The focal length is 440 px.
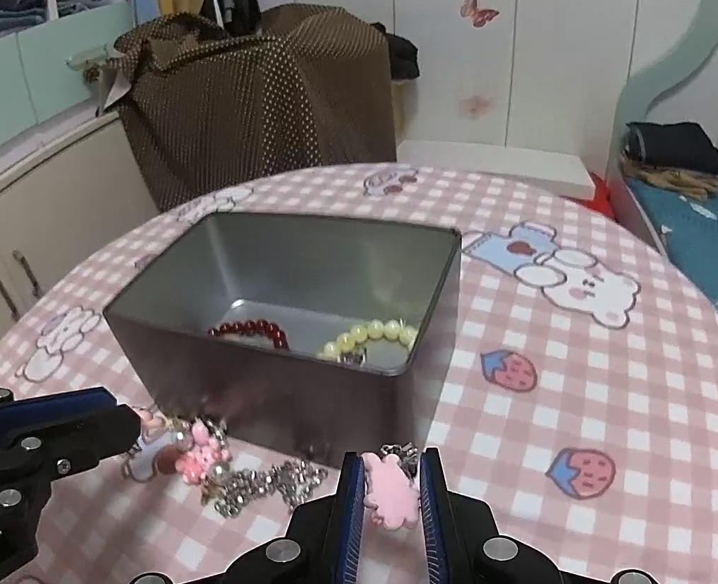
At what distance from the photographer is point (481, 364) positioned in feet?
0.715

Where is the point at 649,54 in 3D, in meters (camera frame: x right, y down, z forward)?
(0.935, -0.855, 1.067)

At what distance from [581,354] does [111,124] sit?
41.31 inches

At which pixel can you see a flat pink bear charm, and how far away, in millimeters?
(393, 491), 115 millimeters

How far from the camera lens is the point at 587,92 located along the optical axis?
124.1 centimetres

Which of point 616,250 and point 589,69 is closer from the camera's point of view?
point 616,250

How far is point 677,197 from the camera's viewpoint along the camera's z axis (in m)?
1.016

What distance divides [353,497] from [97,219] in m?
1.002

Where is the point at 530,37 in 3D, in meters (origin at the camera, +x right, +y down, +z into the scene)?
(0.540, -0.876, 1.195)

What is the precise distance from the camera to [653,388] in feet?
0.624

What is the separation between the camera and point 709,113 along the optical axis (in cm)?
107.3

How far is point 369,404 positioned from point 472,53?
1486 mm

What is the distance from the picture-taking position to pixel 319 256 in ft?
0.765

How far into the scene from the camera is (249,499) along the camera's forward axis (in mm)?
168

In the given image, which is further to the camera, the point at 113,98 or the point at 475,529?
the point at 113,98

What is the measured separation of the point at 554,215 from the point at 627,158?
3.724ft

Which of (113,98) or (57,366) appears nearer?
(57,366)

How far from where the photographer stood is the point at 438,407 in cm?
19.9
